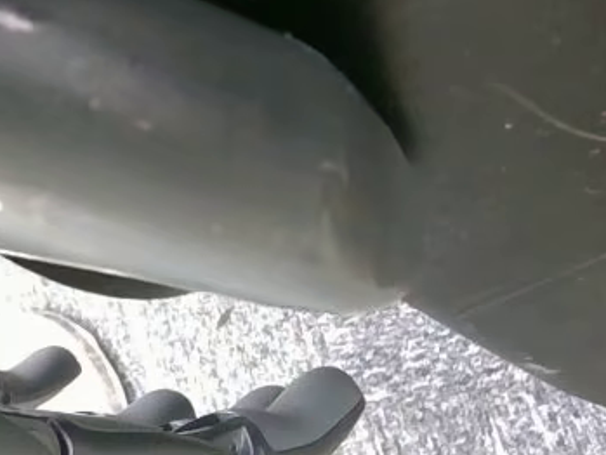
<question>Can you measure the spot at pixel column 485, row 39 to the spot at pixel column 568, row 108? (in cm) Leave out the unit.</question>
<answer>1.4</answer>
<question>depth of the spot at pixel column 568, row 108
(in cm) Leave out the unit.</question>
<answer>8.1</answer>
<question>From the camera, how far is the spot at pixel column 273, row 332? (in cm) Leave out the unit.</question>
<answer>78.5</answer>
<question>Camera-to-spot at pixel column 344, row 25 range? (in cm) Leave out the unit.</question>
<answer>7.2</answer>
